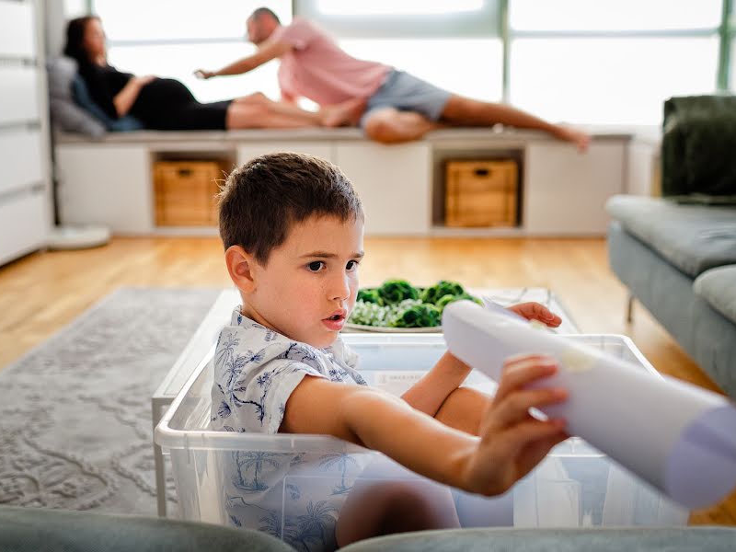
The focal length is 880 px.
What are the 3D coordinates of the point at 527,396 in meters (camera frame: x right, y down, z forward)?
(0.10, 0.08, 0.56)

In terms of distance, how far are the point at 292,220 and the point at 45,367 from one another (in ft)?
6.14

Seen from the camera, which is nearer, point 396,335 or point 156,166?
point 396,335

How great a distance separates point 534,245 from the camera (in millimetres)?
4484

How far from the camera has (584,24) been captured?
197 inches

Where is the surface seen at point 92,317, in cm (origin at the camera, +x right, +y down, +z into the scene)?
(-97, 15, 310)

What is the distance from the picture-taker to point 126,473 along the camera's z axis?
184 cm

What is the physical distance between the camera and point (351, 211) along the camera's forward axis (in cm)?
96

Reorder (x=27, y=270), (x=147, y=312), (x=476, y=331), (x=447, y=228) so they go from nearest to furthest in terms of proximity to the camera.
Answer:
(x=476, y=331)
(x=147, y=312)
(x=27, y=270)
(x=447, y=228)

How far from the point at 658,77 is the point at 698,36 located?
0.30 m

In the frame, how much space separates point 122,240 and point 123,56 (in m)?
1.26

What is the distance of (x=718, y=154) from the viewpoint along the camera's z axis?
9.45ft

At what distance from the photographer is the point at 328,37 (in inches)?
184

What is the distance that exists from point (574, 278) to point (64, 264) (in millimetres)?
2283

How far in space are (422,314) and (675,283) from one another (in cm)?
96

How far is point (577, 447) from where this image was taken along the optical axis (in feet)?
2.63

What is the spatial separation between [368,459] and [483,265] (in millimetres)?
3255

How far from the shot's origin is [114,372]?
2527 mm

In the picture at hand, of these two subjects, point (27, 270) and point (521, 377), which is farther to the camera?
point (27, 270)

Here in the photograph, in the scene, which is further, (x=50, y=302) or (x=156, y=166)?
(x=156, y=166)

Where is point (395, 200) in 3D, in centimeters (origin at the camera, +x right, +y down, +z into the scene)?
(14, -40, 468)

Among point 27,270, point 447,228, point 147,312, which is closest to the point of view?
point 147,312

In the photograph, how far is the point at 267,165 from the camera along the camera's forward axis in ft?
3.17
